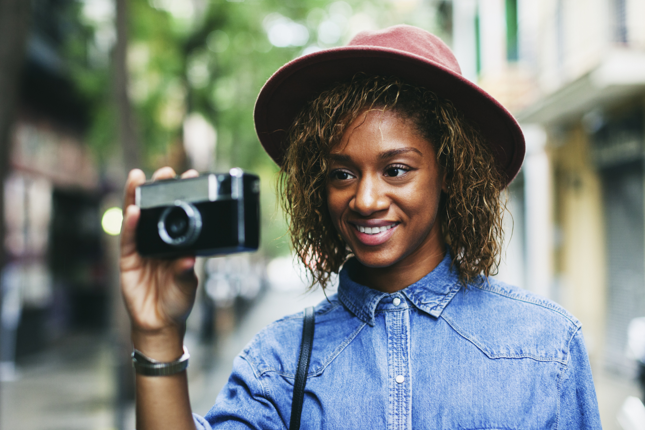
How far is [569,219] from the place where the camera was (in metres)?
11.8

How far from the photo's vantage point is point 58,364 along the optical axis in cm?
1126

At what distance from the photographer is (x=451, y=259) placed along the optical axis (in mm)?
1735

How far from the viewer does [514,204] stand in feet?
53.1

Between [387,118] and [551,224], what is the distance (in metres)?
11.7

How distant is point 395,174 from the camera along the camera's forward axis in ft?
5.11

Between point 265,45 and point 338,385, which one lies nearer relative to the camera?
point 338,385

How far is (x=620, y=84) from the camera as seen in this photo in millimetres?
8616

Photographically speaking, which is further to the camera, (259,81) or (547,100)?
(259,81)

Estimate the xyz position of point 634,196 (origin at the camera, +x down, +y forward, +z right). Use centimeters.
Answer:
(-28, 942, 467)

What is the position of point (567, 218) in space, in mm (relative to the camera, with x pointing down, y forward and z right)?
(72, 11877, 4620)

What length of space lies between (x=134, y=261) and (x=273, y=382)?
1.55 ft

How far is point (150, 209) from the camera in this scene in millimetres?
1426

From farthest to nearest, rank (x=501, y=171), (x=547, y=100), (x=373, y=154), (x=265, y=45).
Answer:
(x=265, y=45) > (x=547, y=100) > (x=501, y=171) > (x=373, y=154)

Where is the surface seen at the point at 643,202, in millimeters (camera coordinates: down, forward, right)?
(-186, 9120, 4656)

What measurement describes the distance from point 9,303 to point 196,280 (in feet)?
35.9

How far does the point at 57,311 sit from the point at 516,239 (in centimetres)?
1104

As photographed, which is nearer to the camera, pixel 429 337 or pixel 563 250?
pixel 429 337

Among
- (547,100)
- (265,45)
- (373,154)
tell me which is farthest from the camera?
(265,45)

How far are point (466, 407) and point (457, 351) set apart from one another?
0.45 feet

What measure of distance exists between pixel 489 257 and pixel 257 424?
74cm

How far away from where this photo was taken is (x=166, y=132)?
41.0ft

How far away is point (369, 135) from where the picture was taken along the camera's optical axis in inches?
61.3
